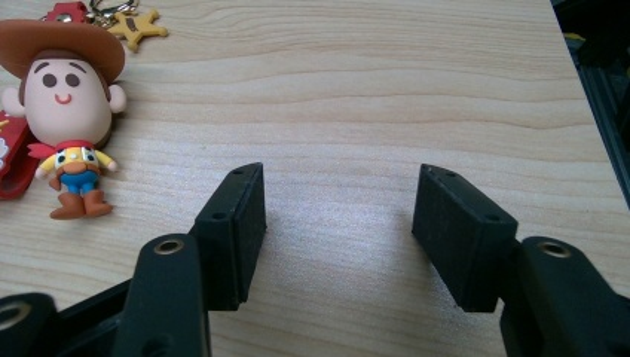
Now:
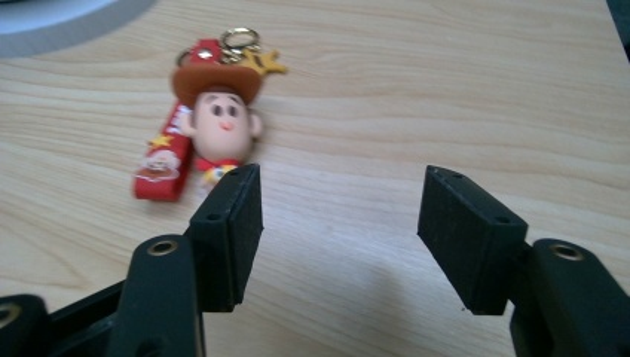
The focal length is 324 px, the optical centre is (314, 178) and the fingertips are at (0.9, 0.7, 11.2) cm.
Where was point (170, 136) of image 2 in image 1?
[4, 119]
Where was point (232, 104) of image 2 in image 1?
[72, 72]
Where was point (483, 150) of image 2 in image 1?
[392, 102]
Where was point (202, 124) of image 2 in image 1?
[31, 99]
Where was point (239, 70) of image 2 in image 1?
[79, 27]
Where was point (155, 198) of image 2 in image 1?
out of view
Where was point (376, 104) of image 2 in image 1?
[271, 62]
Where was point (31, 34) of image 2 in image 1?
out of view
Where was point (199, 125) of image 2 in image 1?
[27, 101]
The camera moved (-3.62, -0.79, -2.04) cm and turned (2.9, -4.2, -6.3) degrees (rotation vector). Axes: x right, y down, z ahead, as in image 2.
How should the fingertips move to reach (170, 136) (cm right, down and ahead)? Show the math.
In image 1: (4, 119)
Lens distortion: small
With the camera's turn undone = (4, 119) rotated by (-2.9, 4.2, 6.3) degrees = (56, 109)
Disparity in x = 56 - 170 = -114 px
Pixels from centre = 56 - 314 = -258 px
Depth = (focal length * move right - pixels from centre * move ahead) / disparity = (324 * (-3.62) - (-258) * (-2.04)) / (-114) = (-1172.88 - 526.32) / (-114) = -1699.2 / (-114) = 14.9 cm
Right of the camera = (x - centre x) * depth / focal length = (170 - 314) * 14.9 / 324 = -6.6 cm
Down from the camera = (y - centre y) * depth / focal length = (136 - 178) * 14.9 / 324 = -1.9 cm
Offset = (right, down, depth) - fingertips = (-6.6, -1.9, 14.9) - (0.9, 0.7, 11.2) = (-7.5, -2.6, 3.7) cm
Would the fingertips close on that exact spot? no
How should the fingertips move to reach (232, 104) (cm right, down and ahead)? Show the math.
In image 1: (72, 72)
Lens distortion: small
With the camera's turn undone = (72, 72) rotated by (-2.9, 4.2, 6.3) degrees = (122, 72)
Disparity in x = 122 - 232 = -110 px
Pixels from centre = 122 - 314 = -192 px
Depth = (focal length * move right - pixels from centre * move ahead) / disparity = (324 * (-3.62) - (-192) * (-2.04)) / (-110) = (-1172.88 - 391.68) / (-110) = -1564.56 / (-110) = 14.2 cm
Right of the camera = (x - centre x) * depth / focal length = (232 - 314) * 14.2 / 324 = -3.6 cm
Down from the camera = (y - centre y) * depth / focal length = (104 - 178) * 14.2 / 324 = -3.2 cm
Offset = (right, down, depth) - fingertips = (-3.6, -3.2, 14.2) - (0.9, 0.7, 11.2) = (-4.5, -3.9, 3.0) cm
Would the fingertips close on that exact spot? no
